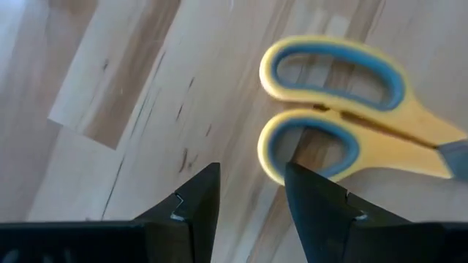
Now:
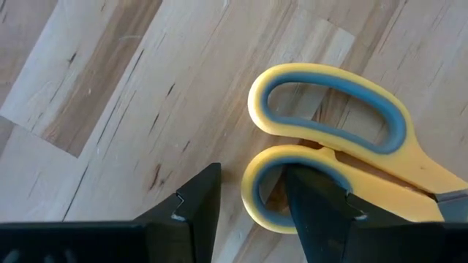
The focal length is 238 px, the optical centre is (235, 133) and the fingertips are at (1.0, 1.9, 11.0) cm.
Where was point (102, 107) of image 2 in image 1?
[133, 103]
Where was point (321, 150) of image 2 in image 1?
[327, 111]
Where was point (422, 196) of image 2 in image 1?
[425, 149]
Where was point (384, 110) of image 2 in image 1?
[382, 72]
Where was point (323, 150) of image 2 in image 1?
[329, 112]
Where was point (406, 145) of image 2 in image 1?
[405, 101]
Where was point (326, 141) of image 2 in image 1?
[331, 102]
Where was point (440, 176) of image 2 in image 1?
[440, 129]
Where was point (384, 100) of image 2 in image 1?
[380, 62]
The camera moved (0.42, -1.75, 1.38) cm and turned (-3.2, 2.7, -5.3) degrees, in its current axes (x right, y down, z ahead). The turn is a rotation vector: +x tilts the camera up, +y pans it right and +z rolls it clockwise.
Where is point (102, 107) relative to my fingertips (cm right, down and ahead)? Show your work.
Match in image 1: (133, 103)
Lens distortion: small
With the camera's turn undone = (133, 103) rotated by (3.2, -2.7, 5.3) degrees = (122, 78)
Parallax in y = 78 - 107 = -29 px
Pixels from centre = 78 - 133 = -55 px
Depth = (focal length * move down - pixels from centre * move ahead) / parallax = (238 * (-1.75) - (-55) * 1.38) / (-29) = (-416.5 - (-75.9)) / (-29) = -340.6 / (-29) = 11.7 cm
Right of the camera = (x - centre x) * depth / focal length = (102 - 235) * 11.7 / 238 = -6.5 cm
Down from the camera = (y - centre y) * depth / focal length = (107 - 133) * 11.7 / 238 = -1.3 cm
Offset = (right, down, depth) - fingertips = (-6.5, -1.3, 11.7) - (1.0, 1.9, 11.0) = (-7.5, -3.2, 0.7) cm
Between the fingers? no
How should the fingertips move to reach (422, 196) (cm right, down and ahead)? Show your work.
Match in image 1: (425, 149)
Lens distortion: small
With the camera's turn undone = (425, 149) rotated by (3.2, -2.7, 5.3) degrees = (405, 152)
Parallax in y = 152 - 196 = -44 px
Pixels from centre = 152 - 133 = 19 px
Depth = (focal length * move down - pixels from centre * move ahead) / parallax = (238 * (-1.75) - 19 * 1.38) / (-44) = (-416.5 - 26.22) / (-44) = -442.72 / (-44) = 10.1 cm
Right of the camera ~ 8.1 cm
Down from the camera ~ 2.7 cm
Offset = (right, down, depth) - fingertips = (8.1, 2.7, 10.1) - (1.0, 1.9, 11.0) = (7.1, 0.8, -0.9) cm
Between the fingers? no
